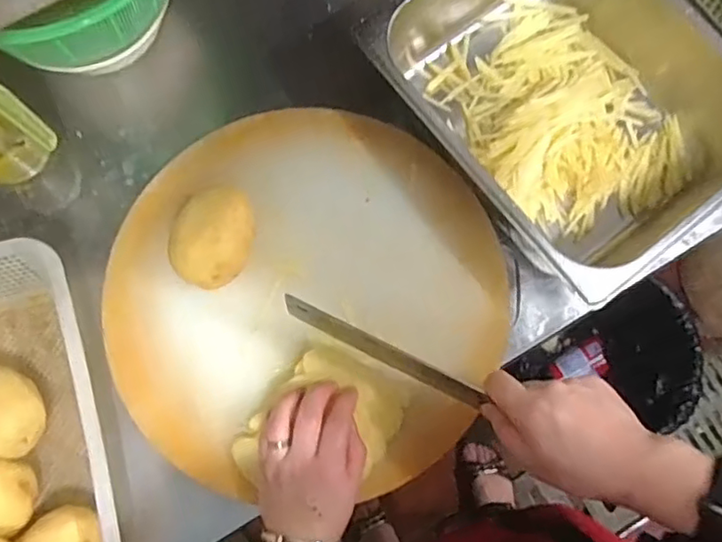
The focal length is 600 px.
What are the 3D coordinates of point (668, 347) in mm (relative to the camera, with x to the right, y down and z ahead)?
(513, 128, 1006)

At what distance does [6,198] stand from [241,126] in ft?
0.824

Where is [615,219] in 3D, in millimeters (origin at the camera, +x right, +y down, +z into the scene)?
(251, -50, 592)

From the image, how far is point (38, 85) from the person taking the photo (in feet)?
1.981

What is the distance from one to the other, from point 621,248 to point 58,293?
1.707 ft

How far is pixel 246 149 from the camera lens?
0.558 metres

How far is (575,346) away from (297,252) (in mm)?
813

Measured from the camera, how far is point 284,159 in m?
0.559

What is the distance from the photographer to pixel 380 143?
22.22 inches

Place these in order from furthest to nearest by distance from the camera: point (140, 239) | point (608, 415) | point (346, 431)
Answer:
point (140, 239) > point (346, 431) > point (608, 415)

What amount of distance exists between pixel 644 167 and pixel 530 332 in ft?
0.652

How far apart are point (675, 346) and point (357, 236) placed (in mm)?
698

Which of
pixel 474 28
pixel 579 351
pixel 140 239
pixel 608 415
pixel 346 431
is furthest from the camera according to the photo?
pixel 579 351

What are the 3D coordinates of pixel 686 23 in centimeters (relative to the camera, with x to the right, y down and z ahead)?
(28.9, -22.0, 53.6)

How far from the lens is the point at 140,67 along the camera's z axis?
0.632 meters

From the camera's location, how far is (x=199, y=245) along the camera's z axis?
0.493m

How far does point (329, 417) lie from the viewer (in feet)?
1.564

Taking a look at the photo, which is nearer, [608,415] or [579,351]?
[608,415]

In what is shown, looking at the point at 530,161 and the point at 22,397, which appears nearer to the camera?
the point at 22,397

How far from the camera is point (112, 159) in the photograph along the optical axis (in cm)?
59.6

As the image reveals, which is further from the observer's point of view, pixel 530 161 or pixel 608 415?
pixel 530 161

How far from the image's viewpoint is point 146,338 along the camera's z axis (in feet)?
1.729

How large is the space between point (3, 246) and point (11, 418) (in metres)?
0.144
